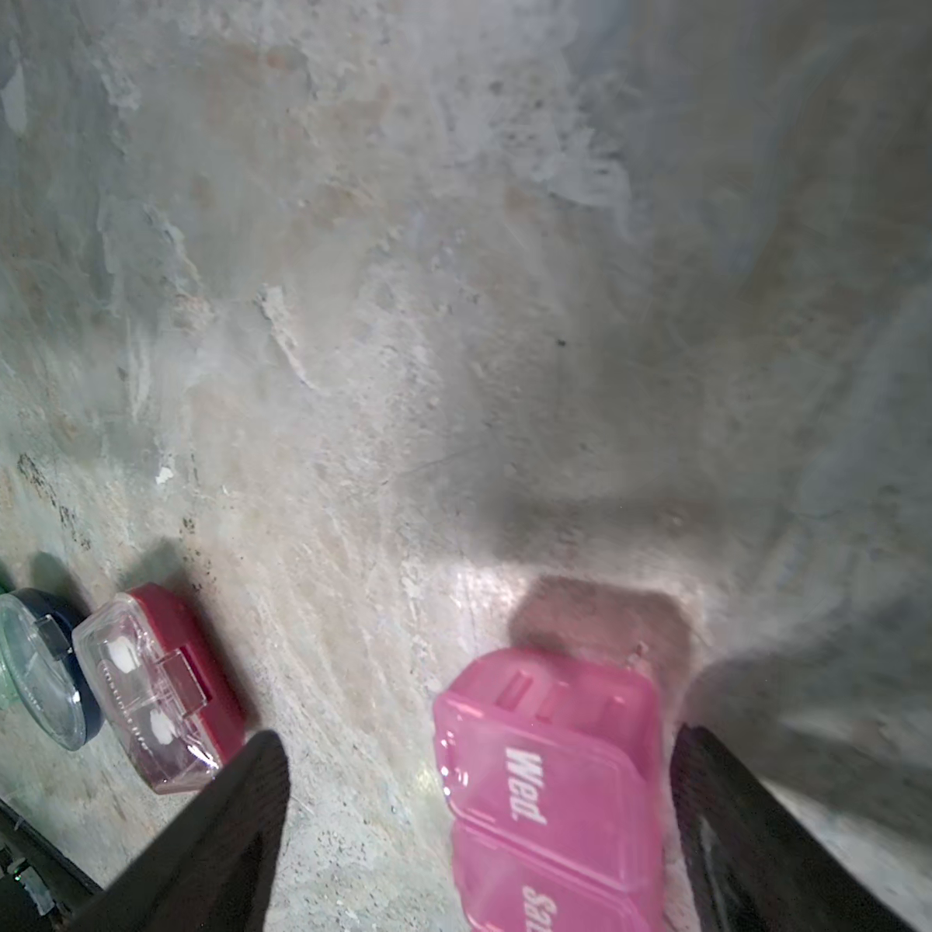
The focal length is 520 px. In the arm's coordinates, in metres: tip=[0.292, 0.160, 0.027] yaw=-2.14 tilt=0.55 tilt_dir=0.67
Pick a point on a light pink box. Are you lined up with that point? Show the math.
Light pink box: at (548, 773)
Spot straight below the gripper: (476, 747)
Offset right in the image ≈ 0.015 m
Offset up in the image ≈ 0.001 m
Image right, in the arm's axes = (cos(yaw), sin(yaw)) = (cos(-2.14), sin(-2.14)) = (-0.539, -0.842)
Image up, in the arm's axes = (-sin(yaw), cos(yaw)) = (0.842, -0.539)
Move = offset right · image right + offset up · image up = 0.015 · (-0.539, -0.842) + 0.001 · (0.842, -0.539) = (-0.007, -0.013) m
Target = tip + move = (0.292, 0.160) + (-0.007, -0.013) = (0.285, 0.147) m
Length of the move = √((-0.007)² + (-0.013)²) = 0.015 m
Lined up (within 0.02 m)? 0.015 < 0.02, so yes
